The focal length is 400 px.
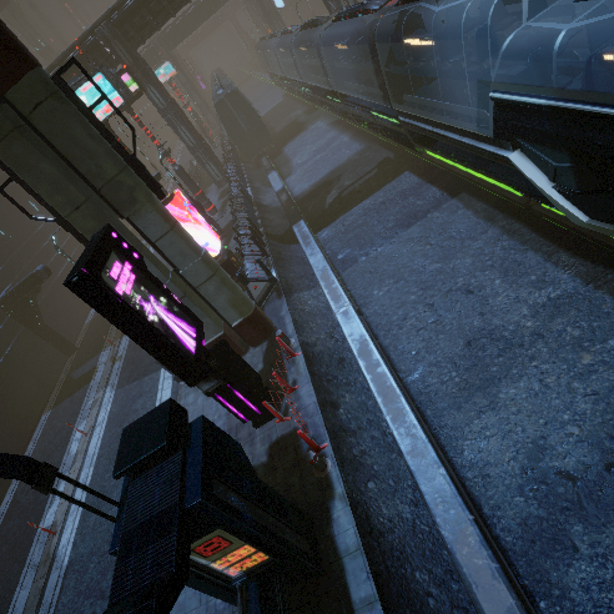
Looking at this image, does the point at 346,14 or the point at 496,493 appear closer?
the point at 496,493

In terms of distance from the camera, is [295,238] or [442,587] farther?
[295,238]

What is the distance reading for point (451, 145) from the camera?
1265cm

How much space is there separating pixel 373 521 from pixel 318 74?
92.0ft

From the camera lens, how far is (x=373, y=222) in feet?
56.0

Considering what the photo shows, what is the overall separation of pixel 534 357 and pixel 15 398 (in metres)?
22.5

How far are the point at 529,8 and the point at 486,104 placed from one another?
229cm

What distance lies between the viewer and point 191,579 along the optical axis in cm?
638

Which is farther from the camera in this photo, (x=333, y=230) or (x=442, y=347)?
(x=333, y=230)

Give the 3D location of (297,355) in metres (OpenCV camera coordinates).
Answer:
(-0.31, 1.46, 11.93)

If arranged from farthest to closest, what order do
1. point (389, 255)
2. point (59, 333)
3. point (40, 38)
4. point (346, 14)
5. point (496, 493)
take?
point (40, 38), point (59, 333), point (346, 14), point (389, 255), point (496, 493)

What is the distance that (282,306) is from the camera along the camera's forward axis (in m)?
14.3

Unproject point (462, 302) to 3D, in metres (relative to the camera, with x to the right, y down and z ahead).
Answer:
(4.32, -0.10, 11.41)

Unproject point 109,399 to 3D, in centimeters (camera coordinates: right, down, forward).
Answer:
(-864, 406, 1687)

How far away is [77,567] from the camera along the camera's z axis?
1077 centimetres

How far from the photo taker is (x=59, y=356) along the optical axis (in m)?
23.5

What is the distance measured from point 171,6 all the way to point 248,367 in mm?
25391

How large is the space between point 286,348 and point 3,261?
22640 mm

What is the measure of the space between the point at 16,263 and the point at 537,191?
2804 cm

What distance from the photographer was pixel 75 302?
27.8 meters

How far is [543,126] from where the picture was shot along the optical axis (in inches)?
318

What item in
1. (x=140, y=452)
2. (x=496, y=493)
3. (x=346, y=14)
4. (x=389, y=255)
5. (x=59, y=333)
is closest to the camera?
(x=140, y=452)

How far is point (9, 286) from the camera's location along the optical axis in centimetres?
2298
